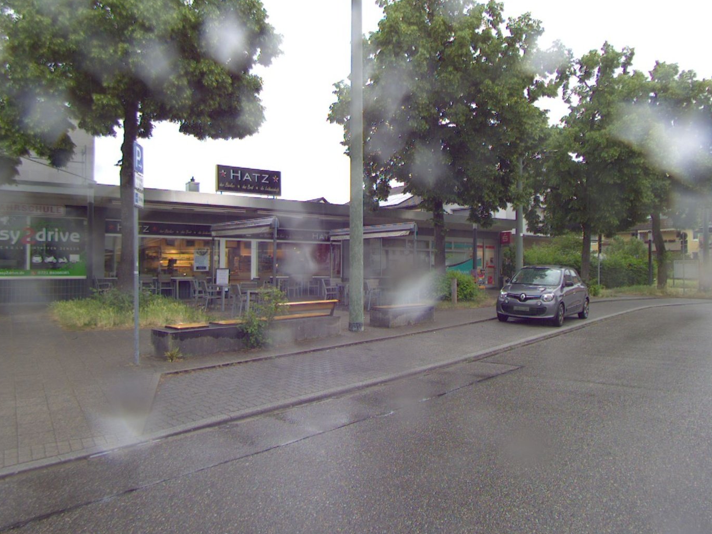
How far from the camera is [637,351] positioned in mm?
9439

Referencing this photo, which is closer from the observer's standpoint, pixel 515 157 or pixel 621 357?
pixel 621 357

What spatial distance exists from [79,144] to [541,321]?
52.3 feet

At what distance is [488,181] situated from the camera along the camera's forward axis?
66.6ft

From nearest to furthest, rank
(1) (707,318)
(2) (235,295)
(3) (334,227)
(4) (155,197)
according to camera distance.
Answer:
(1) (707,318), (2) (235,295), (4) (155,197), (3) (334,227)

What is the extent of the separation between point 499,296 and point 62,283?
47.6ft

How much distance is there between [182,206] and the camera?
19.4m

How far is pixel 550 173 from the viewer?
24.5 metres

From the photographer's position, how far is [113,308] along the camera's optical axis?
12188mm

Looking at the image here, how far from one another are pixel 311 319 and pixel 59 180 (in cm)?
1108

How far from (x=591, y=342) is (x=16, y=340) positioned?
10875 millimetres

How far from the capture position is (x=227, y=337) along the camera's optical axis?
8.75 metres

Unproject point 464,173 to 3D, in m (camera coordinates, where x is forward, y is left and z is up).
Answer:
(19.61, -4.09, 3.42)

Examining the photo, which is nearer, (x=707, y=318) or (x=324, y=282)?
(x=707, y=318)

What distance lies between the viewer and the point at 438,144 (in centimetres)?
1976

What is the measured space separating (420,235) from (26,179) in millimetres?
18198

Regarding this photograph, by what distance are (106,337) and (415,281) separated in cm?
1273

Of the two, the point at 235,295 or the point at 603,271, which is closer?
the point at 235,295

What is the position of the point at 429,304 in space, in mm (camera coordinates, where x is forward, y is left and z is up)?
(16854, -2353, -1139)

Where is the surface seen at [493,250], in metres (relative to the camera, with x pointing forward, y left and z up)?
(30.69, -7.99, 0.97)

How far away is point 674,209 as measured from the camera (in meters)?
31.7

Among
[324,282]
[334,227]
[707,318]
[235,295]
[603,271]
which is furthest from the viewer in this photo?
[603,271]

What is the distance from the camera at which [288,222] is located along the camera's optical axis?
2262 centimetres
